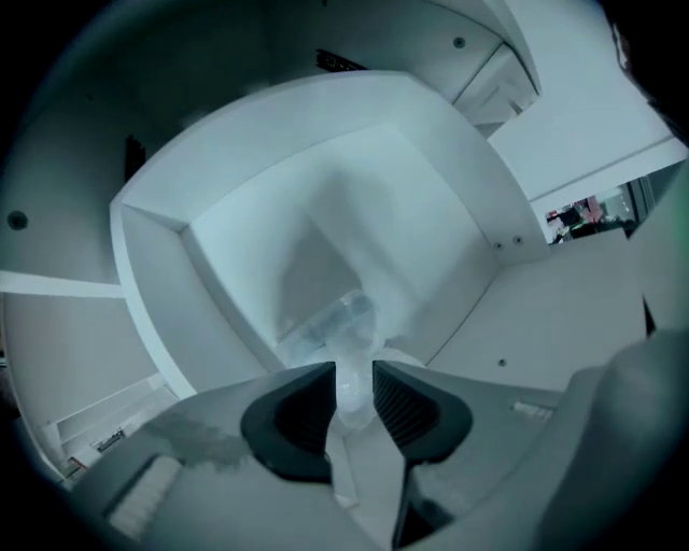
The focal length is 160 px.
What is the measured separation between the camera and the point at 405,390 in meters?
0.06

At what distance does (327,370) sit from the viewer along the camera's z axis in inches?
3.40

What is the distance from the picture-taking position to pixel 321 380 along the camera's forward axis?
0.08 meters

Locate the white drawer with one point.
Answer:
[163, 291]

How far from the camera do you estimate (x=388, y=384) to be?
7.8 centimetres

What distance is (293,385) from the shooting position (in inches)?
2.43

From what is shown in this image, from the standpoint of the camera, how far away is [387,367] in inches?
3.32

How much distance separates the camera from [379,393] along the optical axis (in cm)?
8.8

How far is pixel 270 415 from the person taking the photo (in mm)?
42
